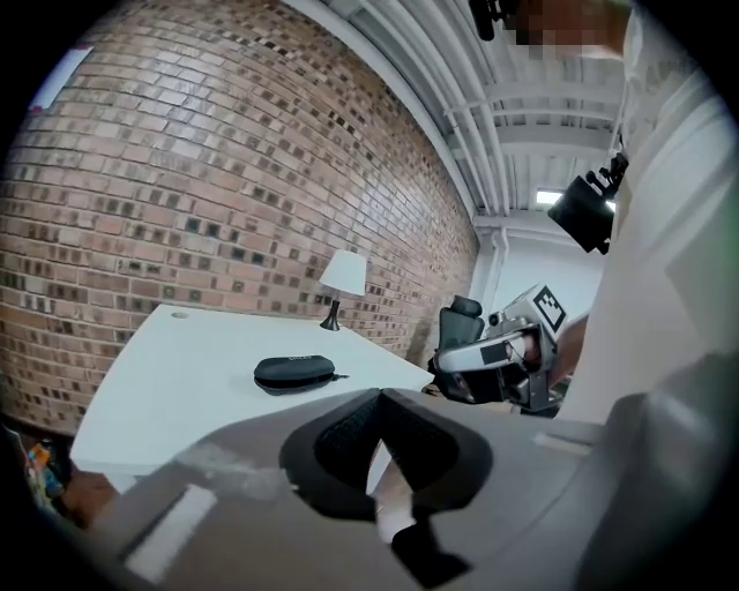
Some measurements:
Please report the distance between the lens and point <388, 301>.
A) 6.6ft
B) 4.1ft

B

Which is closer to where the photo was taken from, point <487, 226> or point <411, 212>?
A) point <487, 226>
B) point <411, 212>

B

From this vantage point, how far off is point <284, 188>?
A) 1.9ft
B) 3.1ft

A

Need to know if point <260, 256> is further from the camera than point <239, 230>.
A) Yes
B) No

A

